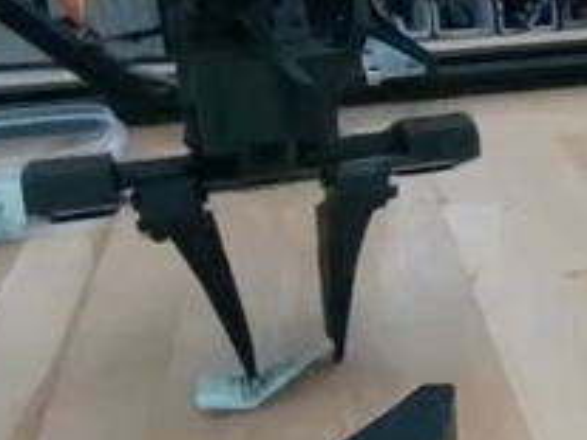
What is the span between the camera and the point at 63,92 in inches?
30.46

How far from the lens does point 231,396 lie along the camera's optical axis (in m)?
0.390

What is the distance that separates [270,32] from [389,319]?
15.8 centimetres

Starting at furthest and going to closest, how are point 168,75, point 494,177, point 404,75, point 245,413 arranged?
point 168,75
point 404,75
point 494,177
point 245,413

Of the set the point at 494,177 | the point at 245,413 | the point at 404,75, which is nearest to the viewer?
the point at 245,413

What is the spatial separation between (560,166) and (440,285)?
0.169m

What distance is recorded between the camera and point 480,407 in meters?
0.358

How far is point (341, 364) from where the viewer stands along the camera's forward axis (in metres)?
0.402

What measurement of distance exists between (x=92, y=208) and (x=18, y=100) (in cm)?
42.7

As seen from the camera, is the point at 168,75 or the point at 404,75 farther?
the point at 168,75

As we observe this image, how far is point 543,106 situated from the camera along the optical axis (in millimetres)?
679

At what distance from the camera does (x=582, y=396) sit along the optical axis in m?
0.353

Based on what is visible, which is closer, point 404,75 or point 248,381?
point 248,381

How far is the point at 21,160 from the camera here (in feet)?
2.229

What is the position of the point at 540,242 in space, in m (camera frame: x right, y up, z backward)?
(0.132, -0.012, -0.479)

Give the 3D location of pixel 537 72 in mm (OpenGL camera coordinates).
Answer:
(194, 119, -718)

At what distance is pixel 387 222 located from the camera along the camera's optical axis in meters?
0.525

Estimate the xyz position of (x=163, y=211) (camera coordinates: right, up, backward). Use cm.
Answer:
(-4.9, 0.3, -38.5)

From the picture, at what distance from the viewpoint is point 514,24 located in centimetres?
233.7

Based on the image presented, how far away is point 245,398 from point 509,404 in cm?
10.8

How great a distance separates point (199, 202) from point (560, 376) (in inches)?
6.43

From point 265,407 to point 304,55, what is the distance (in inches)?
5.64
